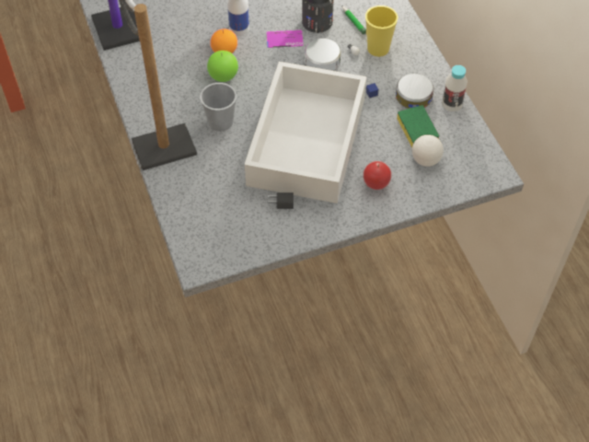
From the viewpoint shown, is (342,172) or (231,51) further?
(231,51)

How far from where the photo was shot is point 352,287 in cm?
300.0

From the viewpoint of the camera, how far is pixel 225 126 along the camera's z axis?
2156 millimetres

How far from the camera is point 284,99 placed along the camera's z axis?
2.219 m

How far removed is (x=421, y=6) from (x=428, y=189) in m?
0.924

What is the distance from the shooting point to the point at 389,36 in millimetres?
2244

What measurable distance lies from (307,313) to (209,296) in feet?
1.006

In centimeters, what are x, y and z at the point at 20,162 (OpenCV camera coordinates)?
(-92.1, -19.7, 327.5)

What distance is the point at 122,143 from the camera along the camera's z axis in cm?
332.4

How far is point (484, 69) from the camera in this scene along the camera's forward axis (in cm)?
254.2

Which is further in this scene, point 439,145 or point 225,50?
point 225,50

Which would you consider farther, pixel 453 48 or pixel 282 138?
pixel 453 48

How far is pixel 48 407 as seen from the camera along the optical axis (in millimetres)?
2774

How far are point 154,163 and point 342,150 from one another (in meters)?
0.409

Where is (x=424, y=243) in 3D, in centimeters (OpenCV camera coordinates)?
(41.4, 7.2, 309.3)

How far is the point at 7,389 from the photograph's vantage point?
110.46 inches

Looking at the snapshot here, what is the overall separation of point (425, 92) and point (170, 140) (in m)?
0.580
